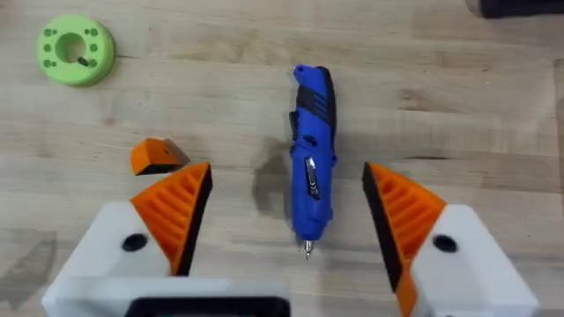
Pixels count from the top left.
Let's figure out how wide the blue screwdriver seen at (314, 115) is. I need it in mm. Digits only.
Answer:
50
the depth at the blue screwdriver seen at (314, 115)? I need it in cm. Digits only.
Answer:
37.2
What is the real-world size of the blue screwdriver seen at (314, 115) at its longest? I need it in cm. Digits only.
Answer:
22.5
